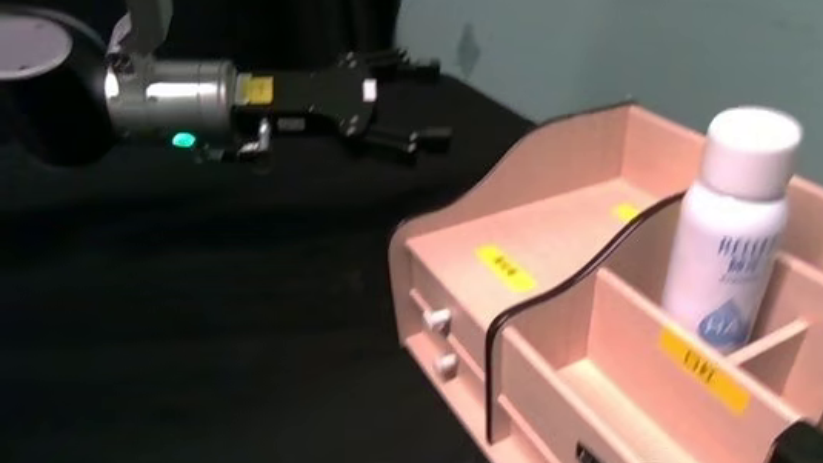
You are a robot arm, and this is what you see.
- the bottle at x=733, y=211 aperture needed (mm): 42
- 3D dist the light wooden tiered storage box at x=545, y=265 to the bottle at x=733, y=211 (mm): 128
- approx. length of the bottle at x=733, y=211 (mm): 99
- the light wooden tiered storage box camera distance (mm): 351
